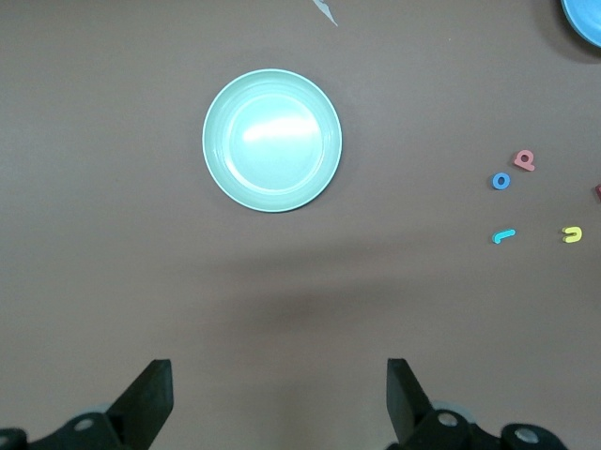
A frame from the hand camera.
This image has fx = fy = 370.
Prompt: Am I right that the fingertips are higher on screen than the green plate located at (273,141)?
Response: no

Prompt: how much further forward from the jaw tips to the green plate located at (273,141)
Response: 38.3cm

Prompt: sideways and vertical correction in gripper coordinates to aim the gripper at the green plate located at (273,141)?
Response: 3.4cm to the left, 15.8cm up

